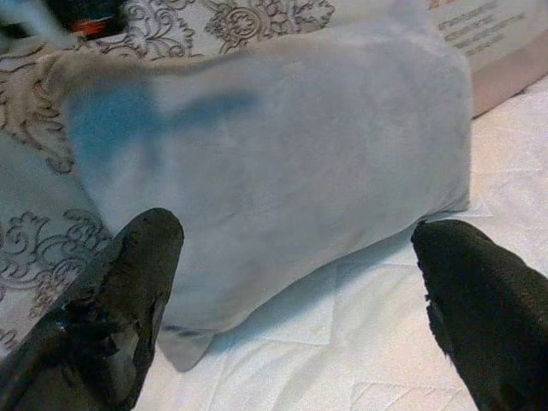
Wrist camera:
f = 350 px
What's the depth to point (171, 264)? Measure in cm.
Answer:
9.1 centimeters
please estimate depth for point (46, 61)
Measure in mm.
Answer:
272 millimeters
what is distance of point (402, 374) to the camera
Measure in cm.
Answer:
26.2 centimeters
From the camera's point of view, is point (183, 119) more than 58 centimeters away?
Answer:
No
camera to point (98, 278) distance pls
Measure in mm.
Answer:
67 millimeters
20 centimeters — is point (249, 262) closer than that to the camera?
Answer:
No
